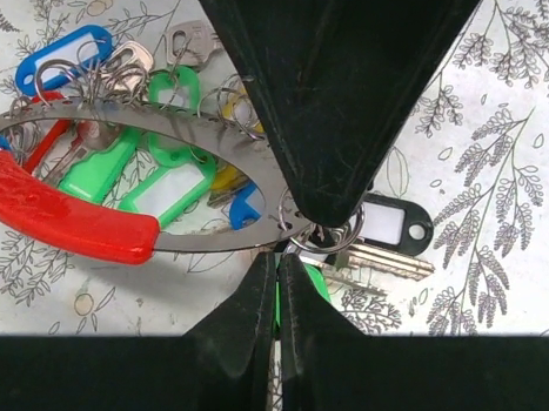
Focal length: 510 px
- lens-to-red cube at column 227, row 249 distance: not found
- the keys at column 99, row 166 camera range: 213 millimeters
